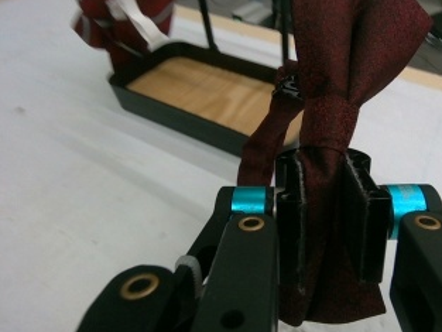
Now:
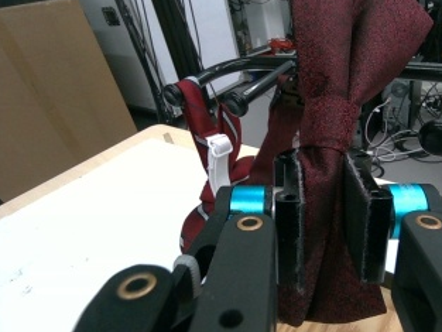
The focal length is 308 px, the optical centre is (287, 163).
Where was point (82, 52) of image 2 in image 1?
out of view
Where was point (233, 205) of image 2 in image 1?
on the gripper
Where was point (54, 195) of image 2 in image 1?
out of view
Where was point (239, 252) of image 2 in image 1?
on the gripper
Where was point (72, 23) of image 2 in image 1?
out of view
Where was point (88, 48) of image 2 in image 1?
out of view
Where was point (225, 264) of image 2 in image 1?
on the gripper
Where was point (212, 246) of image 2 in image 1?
on the gripper
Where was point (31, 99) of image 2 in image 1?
out of view
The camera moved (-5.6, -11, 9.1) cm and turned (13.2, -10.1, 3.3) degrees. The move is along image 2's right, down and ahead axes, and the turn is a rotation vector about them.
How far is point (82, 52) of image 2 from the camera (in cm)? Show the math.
Same point in image 1: out of view, so can't triangulate
Estimated depth ≈ 155.5 cm
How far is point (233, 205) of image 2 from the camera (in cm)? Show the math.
Same point in image 1: it moves with the camera, so can't triangulate
Estimated depth ≈ 8.3 cm
